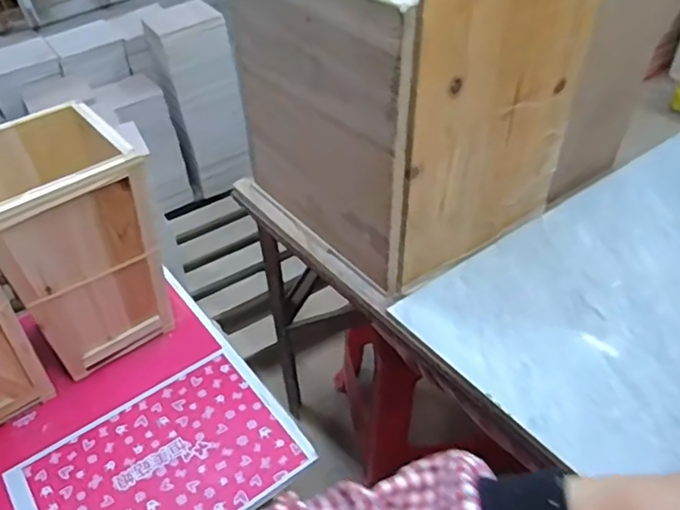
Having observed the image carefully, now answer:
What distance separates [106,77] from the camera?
1.704 metres

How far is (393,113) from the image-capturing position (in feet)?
1.982

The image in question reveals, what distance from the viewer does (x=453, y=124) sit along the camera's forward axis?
2.128ft

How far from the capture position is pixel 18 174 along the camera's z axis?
94.8 centimetres

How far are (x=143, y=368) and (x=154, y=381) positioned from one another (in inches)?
1.75

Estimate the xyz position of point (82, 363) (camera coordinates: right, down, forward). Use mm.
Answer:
(-458, 194, 994)

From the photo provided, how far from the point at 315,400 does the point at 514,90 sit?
103.3 centimetres

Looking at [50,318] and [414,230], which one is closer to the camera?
[414,230]

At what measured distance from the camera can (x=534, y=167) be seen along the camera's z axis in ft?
2.654

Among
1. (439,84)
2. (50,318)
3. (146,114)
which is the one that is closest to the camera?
(439,84)

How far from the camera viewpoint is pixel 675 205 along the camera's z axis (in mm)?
880

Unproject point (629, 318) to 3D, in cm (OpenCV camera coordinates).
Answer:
(35.1, 7.9, 72.5)

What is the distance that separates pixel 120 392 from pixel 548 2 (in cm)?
86.2

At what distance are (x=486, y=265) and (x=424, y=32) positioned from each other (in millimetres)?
349

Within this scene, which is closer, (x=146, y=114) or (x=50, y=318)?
(x=50, y=318)

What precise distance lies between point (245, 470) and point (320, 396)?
0.645m

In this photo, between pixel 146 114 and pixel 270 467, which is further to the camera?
pixel 146 114

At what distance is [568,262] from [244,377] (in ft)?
1.812

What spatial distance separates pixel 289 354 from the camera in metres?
1.246

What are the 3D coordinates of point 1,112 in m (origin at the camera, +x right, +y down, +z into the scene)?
(-0.960, -0.399, 1.611)

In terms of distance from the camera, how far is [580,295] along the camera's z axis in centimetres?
75.0

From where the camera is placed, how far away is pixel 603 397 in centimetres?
63.6

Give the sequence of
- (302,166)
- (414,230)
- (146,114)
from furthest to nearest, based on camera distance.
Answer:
(146,114) → (302,166) → (414,230)
